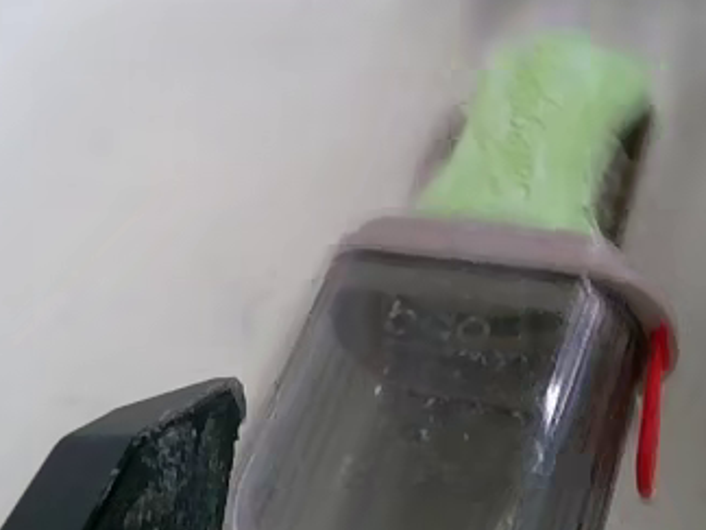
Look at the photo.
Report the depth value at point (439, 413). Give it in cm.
It's about 14.2 cm away.

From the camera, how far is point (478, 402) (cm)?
About 14.1 cm.

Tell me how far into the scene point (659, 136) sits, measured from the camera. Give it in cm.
Looks like 21.8 cm.

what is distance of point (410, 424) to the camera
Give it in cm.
14.2 cm.

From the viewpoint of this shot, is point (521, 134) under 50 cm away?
Yes

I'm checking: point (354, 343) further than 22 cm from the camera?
No

